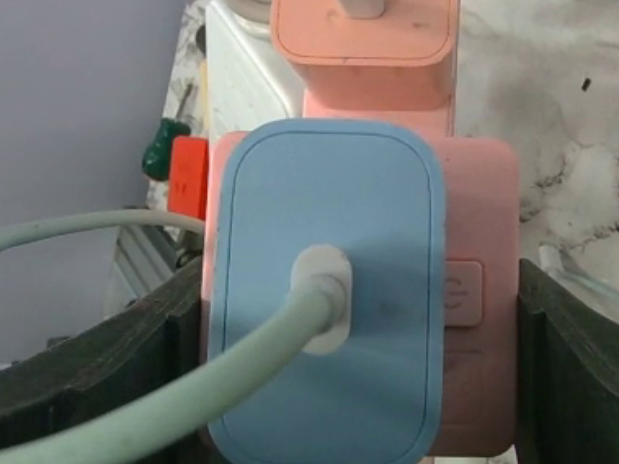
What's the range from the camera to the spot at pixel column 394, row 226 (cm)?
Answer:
Looks like 9.6 cm.
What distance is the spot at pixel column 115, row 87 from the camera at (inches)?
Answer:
Roughly 28.2 in.
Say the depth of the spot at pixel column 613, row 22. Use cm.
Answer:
Around 24.5 cm.
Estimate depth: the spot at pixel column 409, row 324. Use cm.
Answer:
I'd estimate 9.4 cm.
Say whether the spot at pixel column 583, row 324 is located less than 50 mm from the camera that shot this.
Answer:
No.
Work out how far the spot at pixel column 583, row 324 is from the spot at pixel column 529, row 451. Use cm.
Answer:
It's about 3.5 cm.
